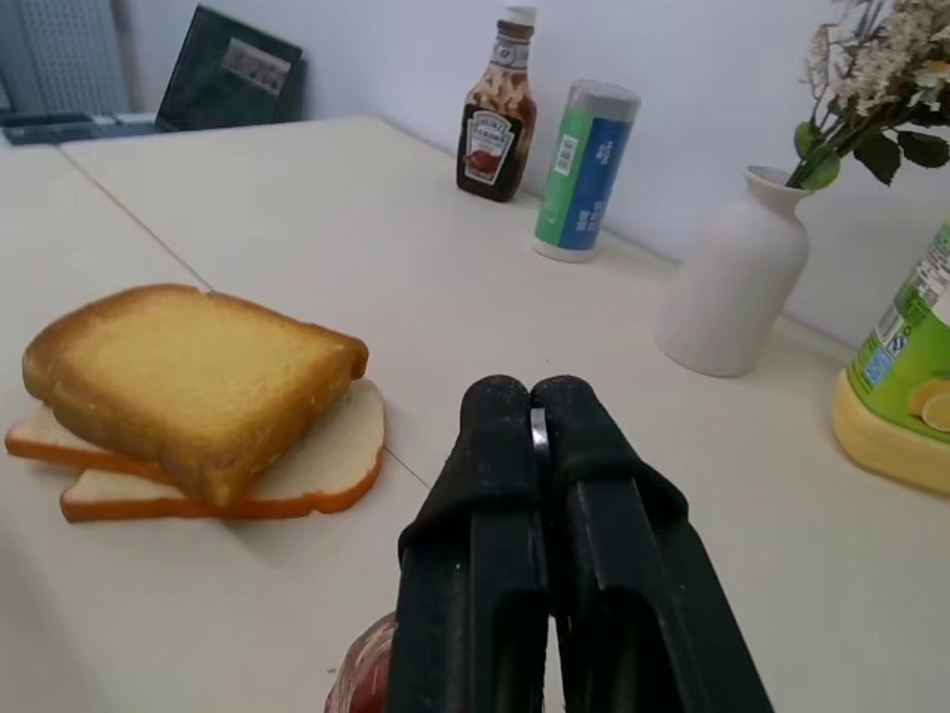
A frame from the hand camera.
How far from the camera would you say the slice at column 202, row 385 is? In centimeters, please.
~26.6 centimeters
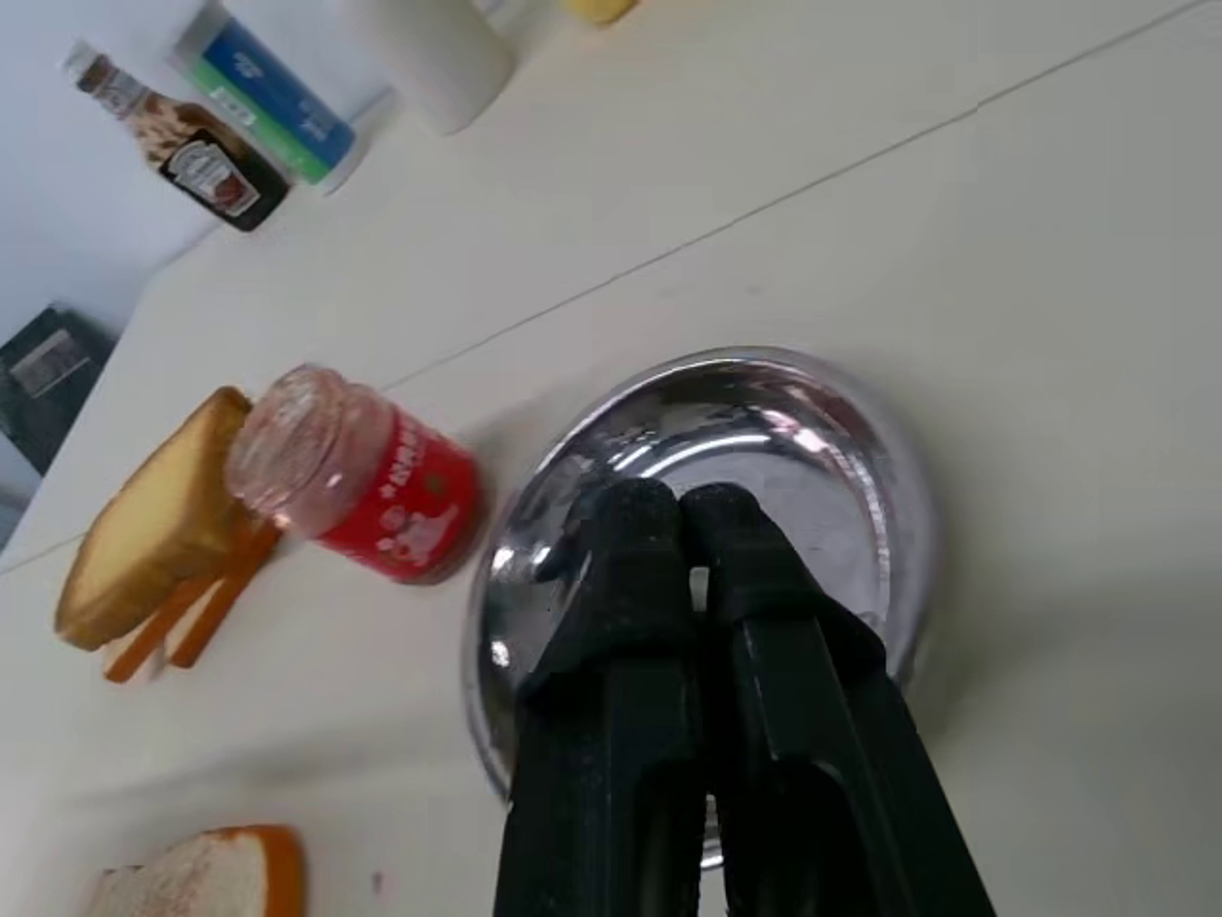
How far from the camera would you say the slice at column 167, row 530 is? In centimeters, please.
~36.5 centimeters
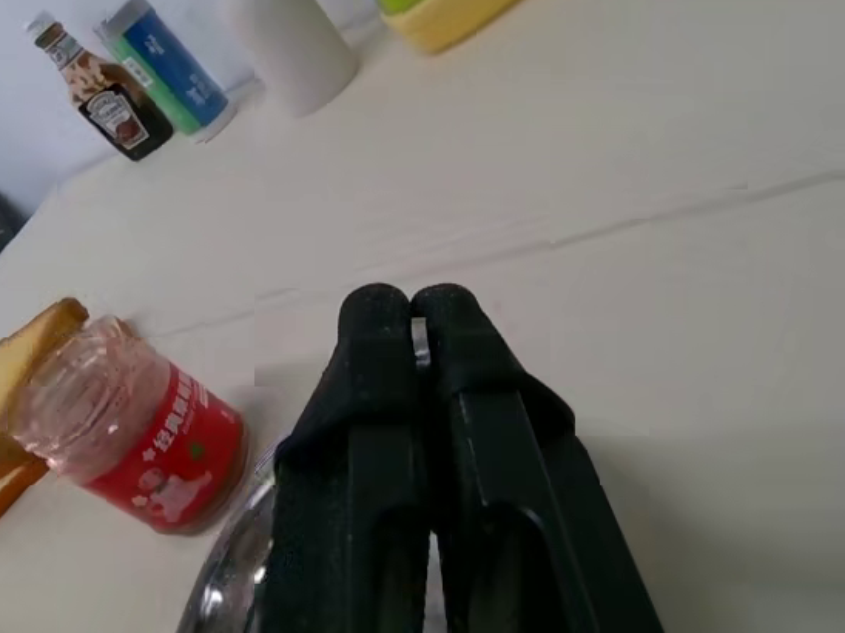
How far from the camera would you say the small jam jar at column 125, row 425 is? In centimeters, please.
~22.1 centimeters
